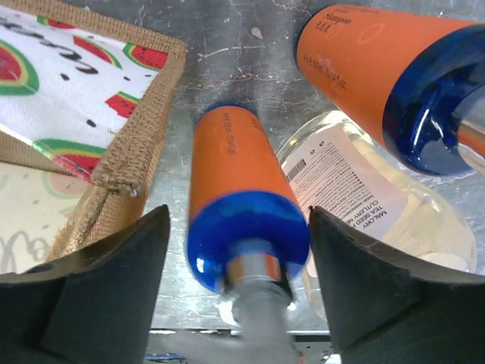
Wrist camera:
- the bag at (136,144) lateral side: left
